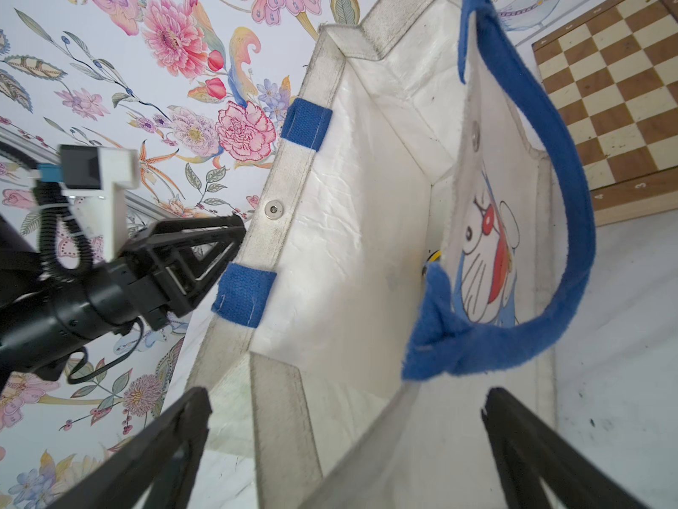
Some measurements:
In this image, the depth of the surface at (606, 384) is roughly 8.5 inches.
In this image, the depth of the surface at (201, 163) is roughly 28.2 inches.
In this image, the depth of the surface at (248, 241) is roughly 8.8 inches.
In this image, the depth of the surface at (198, 275) is roughly 10.5 inches.
In this image, the depth of the surface at (37, 484) is roughly 23.2 inches.
In this image, the depth of the surface at (297, 485) is roughly 4.5 inches.
The surface at (269, 137) sits 24.8 inches from the camera.
The real-world distance between the surface at (201, 163) and the surface at (606, 384) is approximately 31.8 inches.
